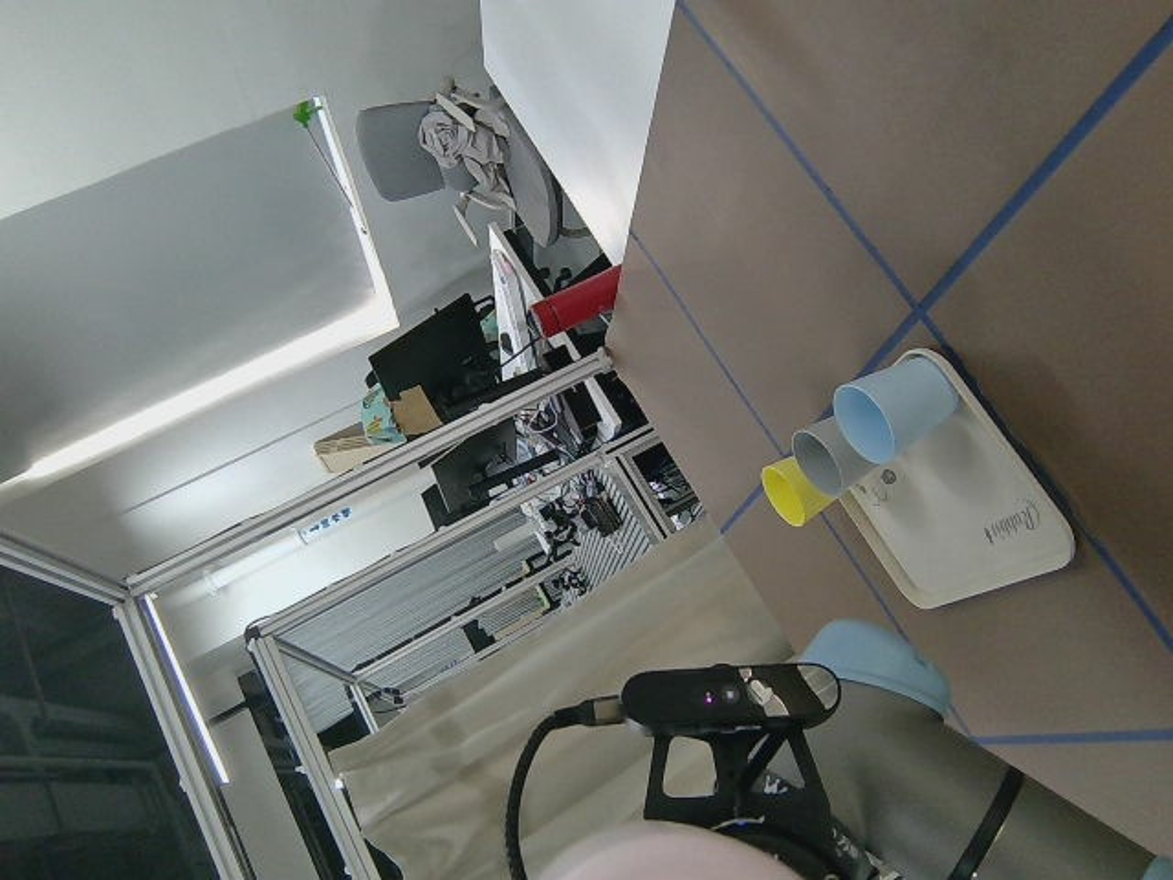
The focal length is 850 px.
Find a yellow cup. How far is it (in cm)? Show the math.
Position in the image: (792, 494)
Edges: (767, 466), (814, 515)
Size in pixels = √((814 - 767)² + (515 - 466)²) = 68 px
Physical size ≈ 8.0 cm
Distance from the camera = focal length × physical size / size in pixels = 850 × 8.0 / 68 = 100.0 cm
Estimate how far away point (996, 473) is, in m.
0.738
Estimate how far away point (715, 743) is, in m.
0.389
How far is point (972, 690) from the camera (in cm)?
95.4
